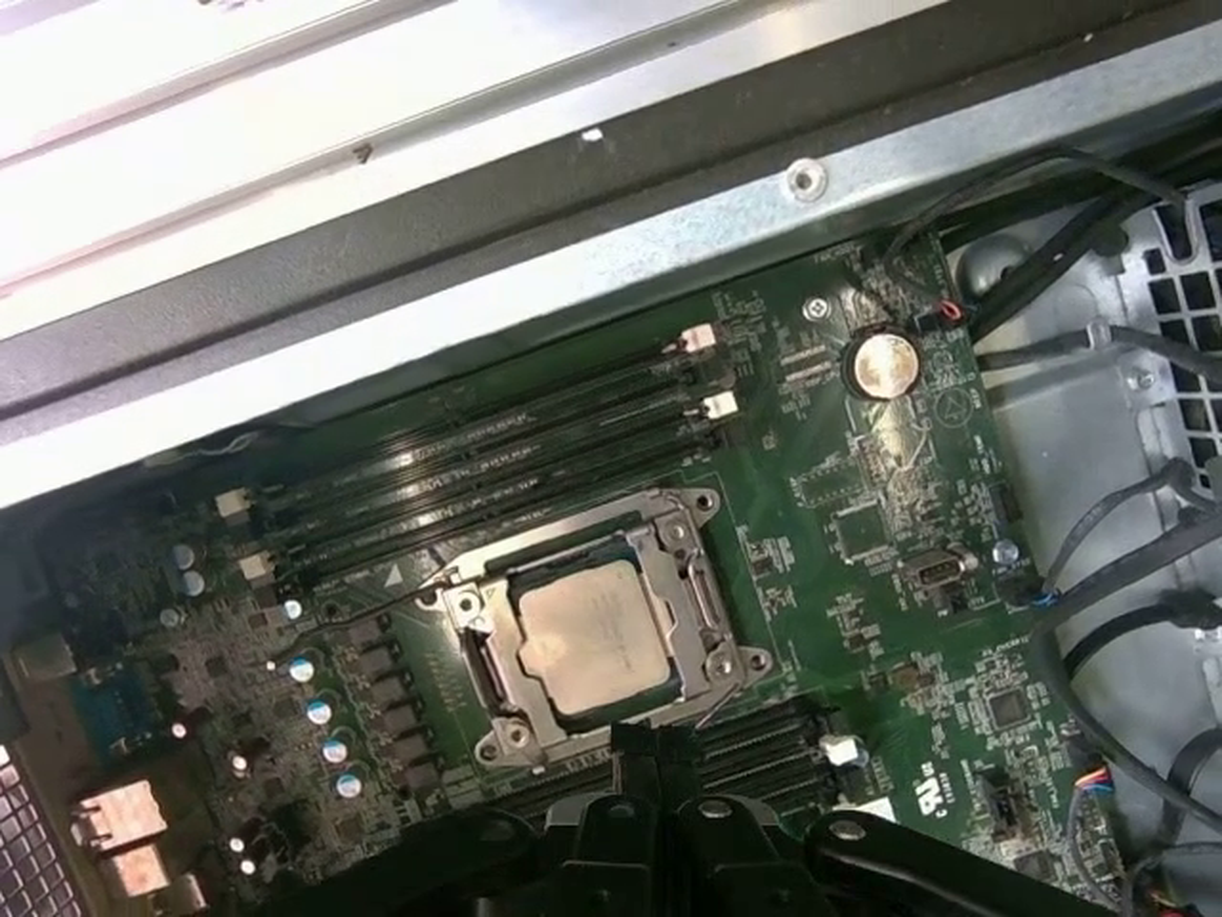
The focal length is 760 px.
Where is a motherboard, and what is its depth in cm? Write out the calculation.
Position in the image: (722, 511)
Opposite edges: (98, 779), (1027, 551)
Apparent size = √((1027 − 98)² + (779 − 551)²) = 957 px
Physical size ≈ 30.8 cm
Distance = focal length × physical size / apparent size = 760 × 30.8 / 957 = 24.5 cm
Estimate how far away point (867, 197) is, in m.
0.091
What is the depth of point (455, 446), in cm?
24.2
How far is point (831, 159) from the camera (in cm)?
9.0
